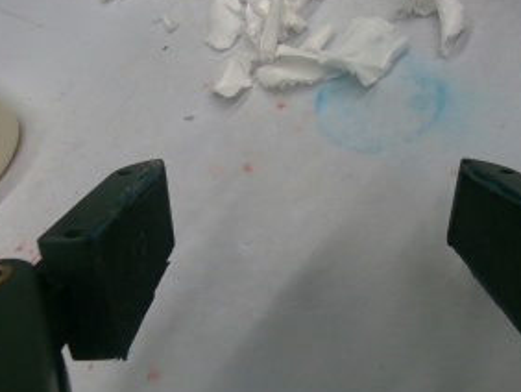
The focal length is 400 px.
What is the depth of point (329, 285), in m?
0.116
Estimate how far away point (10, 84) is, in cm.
23.4
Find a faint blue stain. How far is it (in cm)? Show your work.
Pixel: (377, 117)
Edges: (318, 129), (448, 85)
Span in pixels = √((448 − 318)² + (129 − 85)²) = 137 px
Actual span ≈ 4.6 cm
Depth = focal length × actual span / span in pixels = 400 × 4.6 / 137 = 13.4 cm
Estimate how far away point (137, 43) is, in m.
0.209
